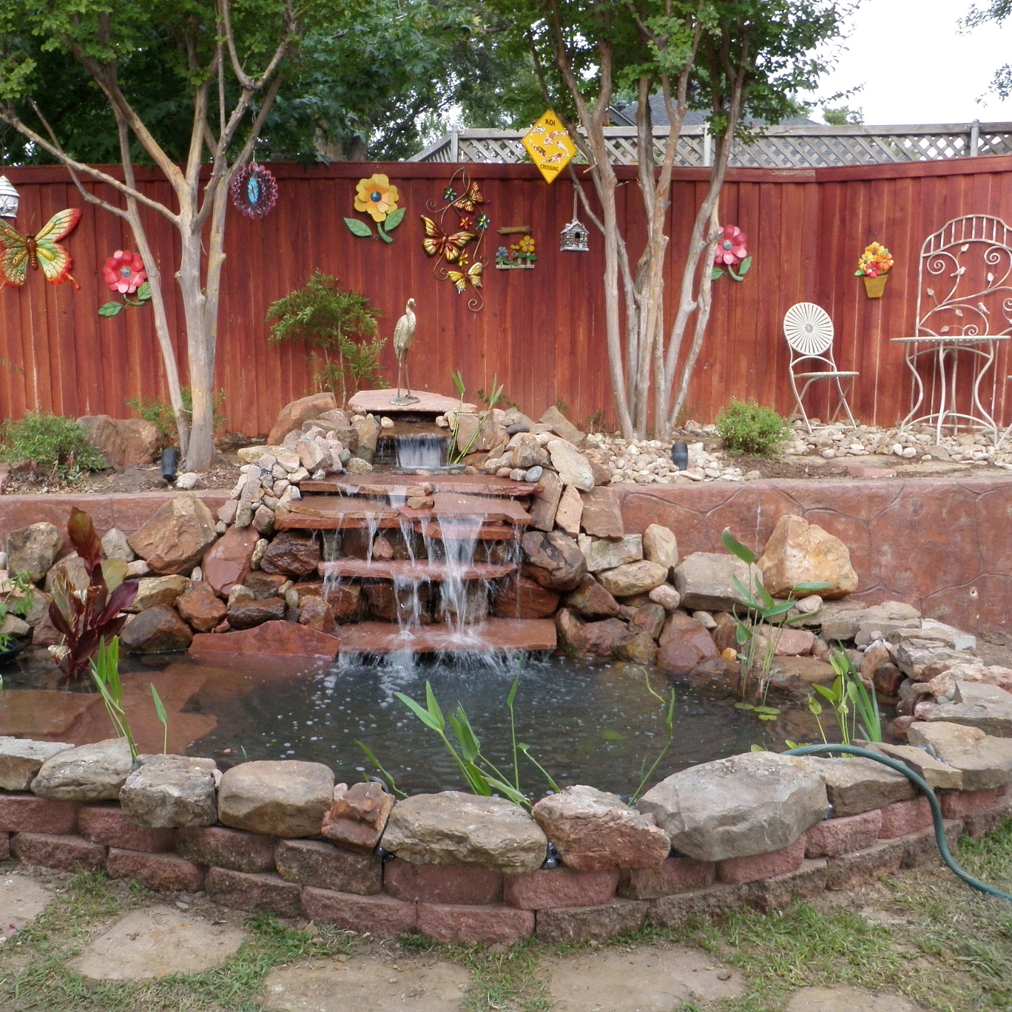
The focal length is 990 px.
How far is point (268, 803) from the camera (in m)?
2.375
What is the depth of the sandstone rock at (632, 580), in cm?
473.4
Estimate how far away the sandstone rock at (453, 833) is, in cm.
224.8
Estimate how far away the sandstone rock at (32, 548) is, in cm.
476.6
